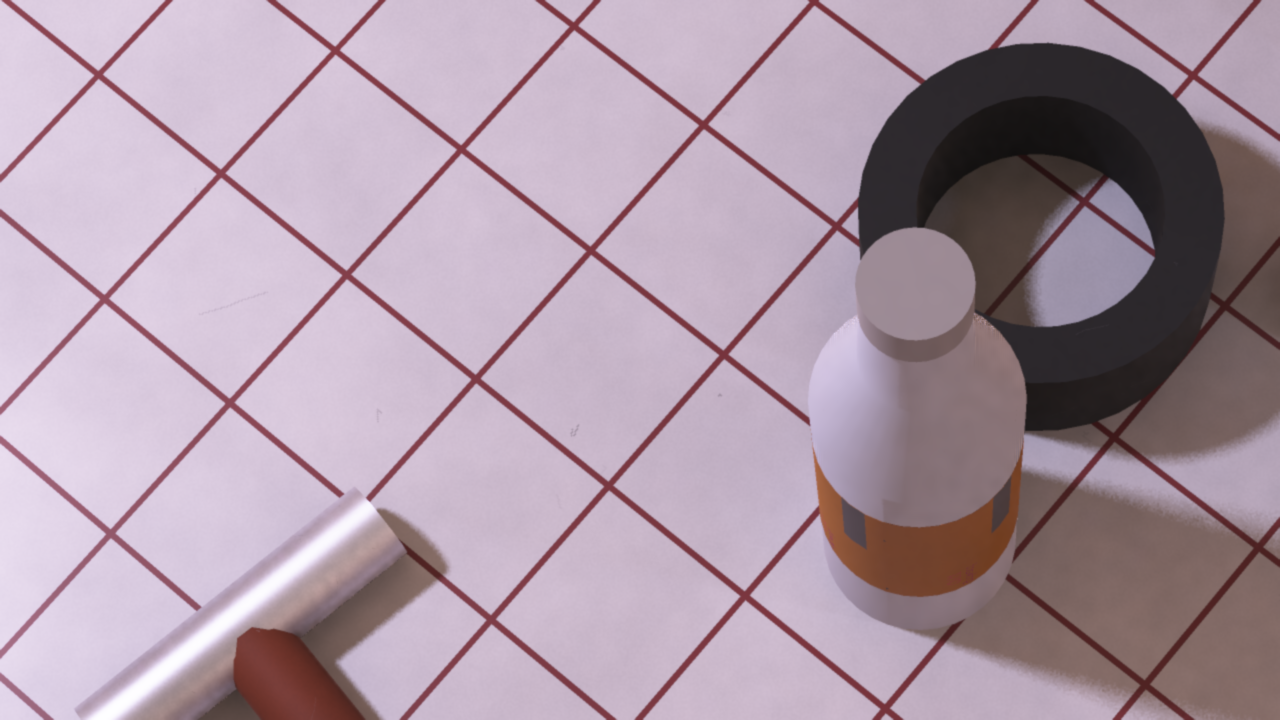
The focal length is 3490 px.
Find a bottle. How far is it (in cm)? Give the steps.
Location: (917, 438)
Edges: (810, 421), (1023, 435)
Span in the image = √((1023 - 810)² + (435 - 421)²) = 213 px
Actual span ≈ 5.8 cm
Depth = focal length × actual span / span in the image = 3490 × 5.8 / 213 = 95.0 cm
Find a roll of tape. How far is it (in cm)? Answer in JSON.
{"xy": [1100, 135], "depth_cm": 109.7}
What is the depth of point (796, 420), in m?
1.105
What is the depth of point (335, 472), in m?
1.112
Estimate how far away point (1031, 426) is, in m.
1.094
